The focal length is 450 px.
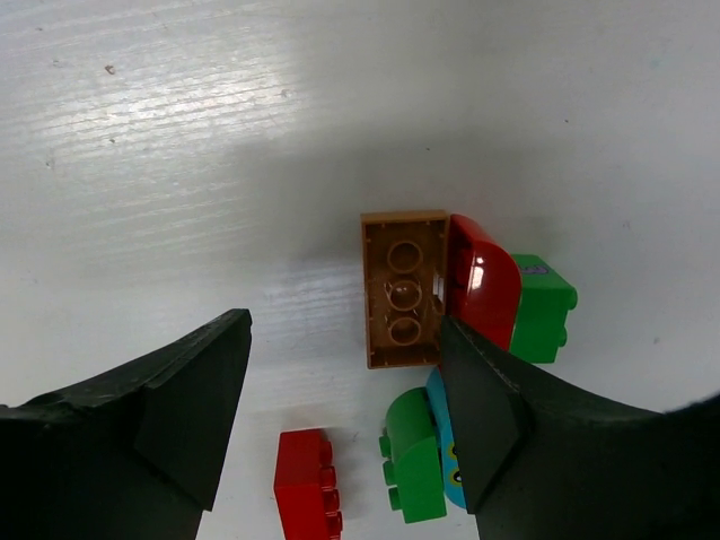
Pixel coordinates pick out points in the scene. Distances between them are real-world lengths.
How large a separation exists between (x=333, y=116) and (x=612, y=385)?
0.18m

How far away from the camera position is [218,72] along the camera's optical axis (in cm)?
14.8

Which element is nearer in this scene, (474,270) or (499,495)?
(499,495)

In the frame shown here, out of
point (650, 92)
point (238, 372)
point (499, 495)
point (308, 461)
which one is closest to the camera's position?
point (499, 495)

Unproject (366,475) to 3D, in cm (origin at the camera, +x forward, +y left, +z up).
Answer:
(22.3, -0.3, -10.4)

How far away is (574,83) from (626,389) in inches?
5.72

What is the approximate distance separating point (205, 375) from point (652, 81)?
0.18 metres

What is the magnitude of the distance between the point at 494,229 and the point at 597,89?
6.0 centimetres

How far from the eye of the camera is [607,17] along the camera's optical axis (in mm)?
148

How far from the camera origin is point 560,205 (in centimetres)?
17.2

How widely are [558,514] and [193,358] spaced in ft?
0.26

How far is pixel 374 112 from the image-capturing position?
155 mm

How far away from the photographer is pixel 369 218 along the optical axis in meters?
0.16

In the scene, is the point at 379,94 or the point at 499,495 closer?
the point at 499,495

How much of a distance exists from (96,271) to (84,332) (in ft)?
0.10

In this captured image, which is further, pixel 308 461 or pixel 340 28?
pixel 308 461

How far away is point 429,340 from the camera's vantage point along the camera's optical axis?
0.18 metres

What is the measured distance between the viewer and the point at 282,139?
0.515 ft

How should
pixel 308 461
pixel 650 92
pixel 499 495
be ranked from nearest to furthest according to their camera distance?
pixel 499 495 < pixel 650 92 < pixel 308 461

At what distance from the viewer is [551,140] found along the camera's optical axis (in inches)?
6.40

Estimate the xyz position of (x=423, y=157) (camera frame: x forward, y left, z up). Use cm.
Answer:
(16.2, -2.3, 4.1)

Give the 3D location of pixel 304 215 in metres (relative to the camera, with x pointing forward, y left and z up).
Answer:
(0.168, 0.021, 0.021)

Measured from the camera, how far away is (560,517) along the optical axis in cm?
6.3
